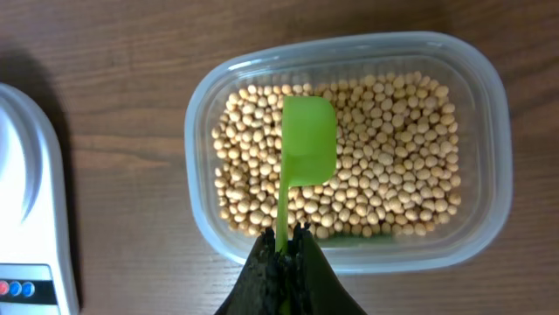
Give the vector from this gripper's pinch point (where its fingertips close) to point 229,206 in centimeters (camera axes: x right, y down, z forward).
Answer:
(-2.8, -0.5, 7.2)

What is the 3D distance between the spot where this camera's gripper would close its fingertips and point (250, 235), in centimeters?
7.0

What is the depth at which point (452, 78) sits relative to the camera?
14.4 cm

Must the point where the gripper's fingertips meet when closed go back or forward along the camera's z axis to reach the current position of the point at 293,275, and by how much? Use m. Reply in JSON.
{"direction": "back", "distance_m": 0.024}

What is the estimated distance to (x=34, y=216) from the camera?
0.238 meters

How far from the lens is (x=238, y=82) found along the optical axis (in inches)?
6.37

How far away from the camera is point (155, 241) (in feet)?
0.801

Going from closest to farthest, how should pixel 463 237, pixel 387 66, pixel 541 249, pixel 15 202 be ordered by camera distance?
pixel 463 237 < pixel 387 66 < pixel 541 249 < pixel 15 202

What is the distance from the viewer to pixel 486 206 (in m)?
0.134

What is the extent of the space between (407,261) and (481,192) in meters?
0.049

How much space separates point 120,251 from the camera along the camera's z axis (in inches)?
9.86

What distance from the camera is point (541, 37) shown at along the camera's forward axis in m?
0.189

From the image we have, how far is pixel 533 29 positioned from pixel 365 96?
0.425 feet

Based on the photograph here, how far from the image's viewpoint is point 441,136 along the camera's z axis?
0.514 ft

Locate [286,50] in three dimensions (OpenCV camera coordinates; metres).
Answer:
(0.005, -0.055, 0.148)

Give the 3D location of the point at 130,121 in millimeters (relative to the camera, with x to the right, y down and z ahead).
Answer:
(-127, -30, 245)

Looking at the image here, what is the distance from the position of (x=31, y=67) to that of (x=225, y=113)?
0.226 metres

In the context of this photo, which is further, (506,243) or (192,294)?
(192,294)

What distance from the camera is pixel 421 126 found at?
0.161 m

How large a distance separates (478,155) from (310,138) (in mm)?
90

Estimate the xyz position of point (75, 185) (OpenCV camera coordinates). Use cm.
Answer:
(-18.4, 2.7, 25.7)

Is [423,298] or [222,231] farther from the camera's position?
[423,298]

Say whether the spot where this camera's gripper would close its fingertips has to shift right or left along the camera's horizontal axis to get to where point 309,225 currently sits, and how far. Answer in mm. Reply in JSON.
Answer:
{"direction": "right", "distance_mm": 19}

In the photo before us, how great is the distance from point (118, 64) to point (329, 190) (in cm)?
21.2

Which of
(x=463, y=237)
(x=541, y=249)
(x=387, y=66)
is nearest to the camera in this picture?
(x=463, y=237)

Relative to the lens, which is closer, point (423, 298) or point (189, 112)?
point (189, 112)

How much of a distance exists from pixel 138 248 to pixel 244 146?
0.155m
